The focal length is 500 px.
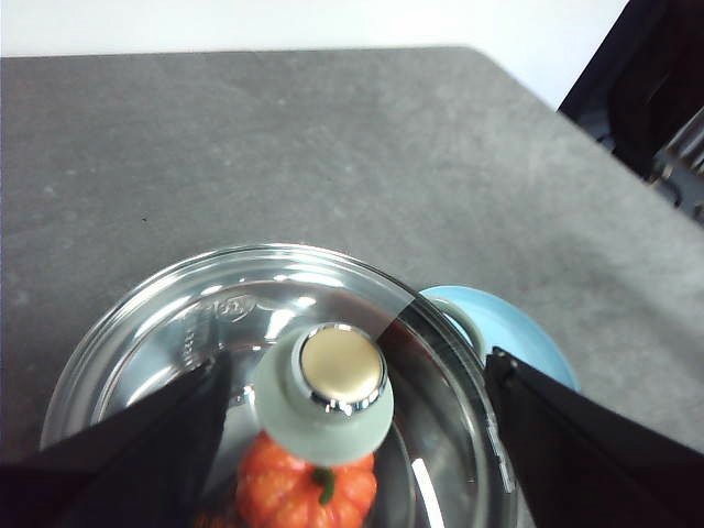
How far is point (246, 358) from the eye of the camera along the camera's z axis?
35.7cm

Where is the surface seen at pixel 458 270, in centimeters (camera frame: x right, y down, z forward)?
(11.7, 0.6, 59.5)

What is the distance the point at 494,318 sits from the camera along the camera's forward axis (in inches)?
21.72

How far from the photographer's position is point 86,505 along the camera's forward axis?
73 mm

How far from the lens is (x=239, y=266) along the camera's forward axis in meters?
0.33

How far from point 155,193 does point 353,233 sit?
215 millimetres

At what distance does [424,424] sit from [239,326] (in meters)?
0.14

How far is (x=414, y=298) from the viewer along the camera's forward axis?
1.151ft

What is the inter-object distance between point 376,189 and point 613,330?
1.114 feet

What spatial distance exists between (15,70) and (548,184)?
73.4 cm

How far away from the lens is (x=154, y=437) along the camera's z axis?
0.09 metres

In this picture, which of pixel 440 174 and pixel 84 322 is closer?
pixel 84 322

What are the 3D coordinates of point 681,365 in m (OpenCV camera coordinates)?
(0.391, 0.123, 0.611)

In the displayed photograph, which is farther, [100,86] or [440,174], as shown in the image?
[440,174]

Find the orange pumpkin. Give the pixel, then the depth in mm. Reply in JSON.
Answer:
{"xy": [304, 492], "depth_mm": 270}

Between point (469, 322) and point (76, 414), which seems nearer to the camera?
point (76, 414)

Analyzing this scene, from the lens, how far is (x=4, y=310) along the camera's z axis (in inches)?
15.33

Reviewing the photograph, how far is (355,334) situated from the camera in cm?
24.2
